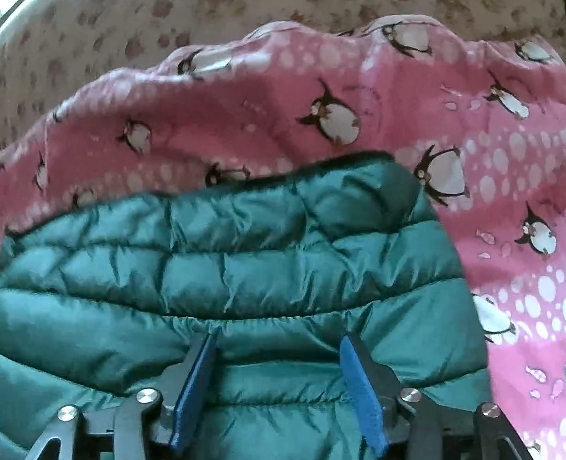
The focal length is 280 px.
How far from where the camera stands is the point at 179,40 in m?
0.24

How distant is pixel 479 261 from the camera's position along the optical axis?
0.666ft

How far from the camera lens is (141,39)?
0.787 feet

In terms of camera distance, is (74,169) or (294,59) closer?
(294,59)

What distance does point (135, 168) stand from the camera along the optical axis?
259 mm

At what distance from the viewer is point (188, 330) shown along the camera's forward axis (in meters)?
0.12

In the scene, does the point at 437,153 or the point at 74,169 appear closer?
the point at 437,153

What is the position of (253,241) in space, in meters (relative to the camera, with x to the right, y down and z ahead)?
(-0.016, 0.006, 0.150)

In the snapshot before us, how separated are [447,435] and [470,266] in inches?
7.41

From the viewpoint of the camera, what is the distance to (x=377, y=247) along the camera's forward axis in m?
0.14

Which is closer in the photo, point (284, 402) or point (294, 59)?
point (284, 402)

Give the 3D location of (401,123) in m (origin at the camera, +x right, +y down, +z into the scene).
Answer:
(0.099, -0.092, 0.214)

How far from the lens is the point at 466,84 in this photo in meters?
0.20

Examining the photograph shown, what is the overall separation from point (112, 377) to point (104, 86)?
268 millimetres

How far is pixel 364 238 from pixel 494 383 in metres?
0.14

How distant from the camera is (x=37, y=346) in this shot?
96 mm

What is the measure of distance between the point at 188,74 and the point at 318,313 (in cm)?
21.2

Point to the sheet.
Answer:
(547,288)
